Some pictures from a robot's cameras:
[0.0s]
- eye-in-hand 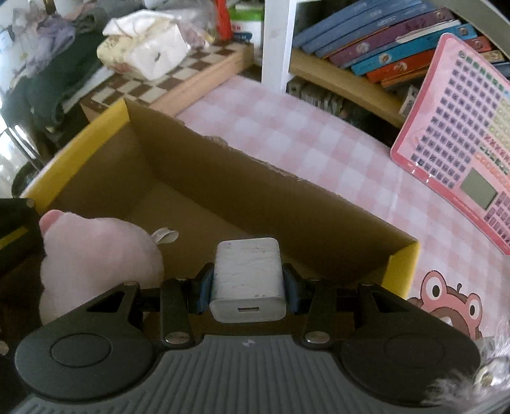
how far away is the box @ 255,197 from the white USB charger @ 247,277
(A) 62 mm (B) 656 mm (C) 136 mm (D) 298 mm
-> (A) 62 mm
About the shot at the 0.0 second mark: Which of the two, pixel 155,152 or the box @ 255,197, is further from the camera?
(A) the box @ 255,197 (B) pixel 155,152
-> (B) pixel 155,152
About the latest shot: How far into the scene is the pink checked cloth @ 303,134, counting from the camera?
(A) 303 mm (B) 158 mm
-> (A) 303 mm
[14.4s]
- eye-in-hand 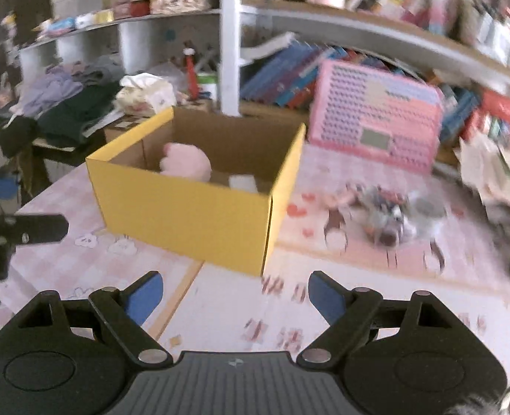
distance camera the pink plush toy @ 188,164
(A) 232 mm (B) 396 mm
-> (B) 396 mm
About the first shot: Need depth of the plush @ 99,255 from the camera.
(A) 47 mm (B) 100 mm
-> (B) 100 mm
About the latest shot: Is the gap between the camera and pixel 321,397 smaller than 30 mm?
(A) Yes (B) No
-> (B) No
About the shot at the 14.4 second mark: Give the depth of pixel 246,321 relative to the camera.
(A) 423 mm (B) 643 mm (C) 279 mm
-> (C) 279 mm
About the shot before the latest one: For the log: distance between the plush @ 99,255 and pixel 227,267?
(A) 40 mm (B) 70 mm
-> (B) 70 mm
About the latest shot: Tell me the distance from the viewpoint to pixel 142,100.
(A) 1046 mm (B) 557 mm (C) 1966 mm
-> (B) 557 mm
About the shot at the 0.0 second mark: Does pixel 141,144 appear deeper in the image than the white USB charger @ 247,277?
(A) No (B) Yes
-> (B) Yes
